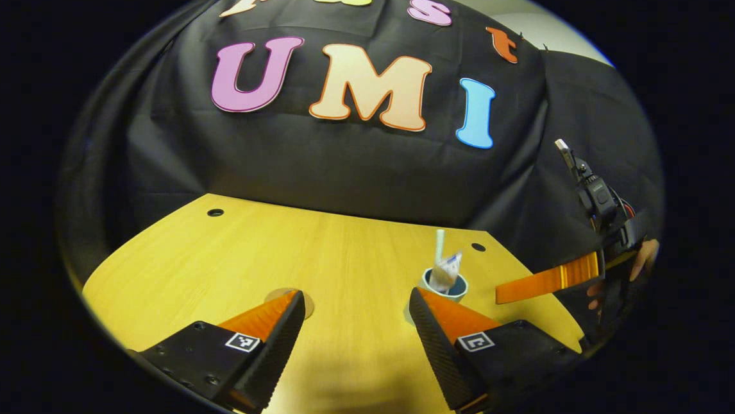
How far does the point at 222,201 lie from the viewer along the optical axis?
560 mm

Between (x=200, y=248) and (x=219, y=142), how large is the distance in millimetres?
396

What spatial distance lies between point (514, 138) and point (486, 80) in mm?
285

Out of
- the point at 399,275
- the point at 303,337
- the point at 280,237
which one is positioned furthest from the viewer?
the point at 280,237

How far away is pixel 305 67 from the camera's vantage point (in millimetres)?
448

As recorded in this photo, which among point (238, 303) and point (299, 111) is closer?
point (238, 303)

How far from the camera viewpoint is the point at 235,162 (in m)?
0.545

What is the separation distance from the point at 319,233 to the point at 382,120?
417mm

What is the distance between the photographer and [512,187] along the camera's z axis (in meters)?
0.728

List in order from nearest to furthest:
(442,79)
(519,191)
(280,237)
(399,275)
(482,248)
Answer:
(399,275) < (280,237) < (442,79) < (482,248) < (519,191)

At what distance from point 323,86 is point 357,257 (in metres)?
0.535

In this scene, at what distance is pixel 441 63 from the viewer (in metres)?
0.500

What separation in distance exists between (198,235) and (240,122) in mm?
393

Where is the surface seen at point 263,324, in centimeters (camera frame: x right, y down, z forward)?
(-5.7, 7.5, 8.6)

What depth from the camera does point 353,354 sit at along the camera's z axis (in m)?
0.206

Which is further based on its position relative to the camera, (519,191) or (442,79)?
(519,191)

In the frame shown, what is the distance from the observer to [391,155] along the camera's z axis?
615 mm

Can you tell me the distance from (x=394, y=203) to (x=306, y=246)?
354 mm

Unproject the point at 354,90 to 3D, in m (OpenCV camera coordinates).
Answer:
(-0.035, -0.387, 0.508)

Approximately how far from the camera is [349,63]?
46.5 cm

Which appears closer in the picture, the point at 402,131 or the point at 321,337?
the point at 321,337

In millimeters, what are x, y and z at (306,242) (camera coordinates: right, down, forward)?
(-146, 99, 473)

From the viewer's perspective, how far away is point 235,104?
1.474 ft
